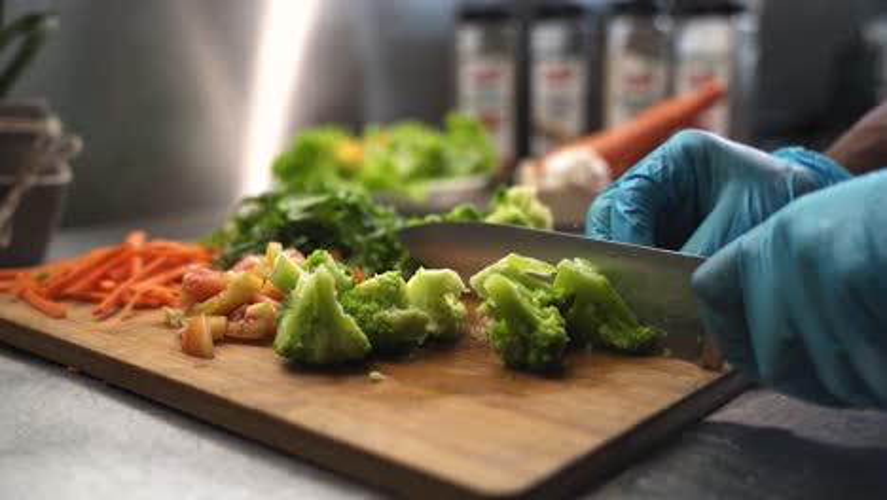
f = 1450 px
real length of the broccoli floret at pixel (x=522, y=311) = 6 cm
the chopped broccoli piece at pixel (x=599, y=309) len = 6 cm
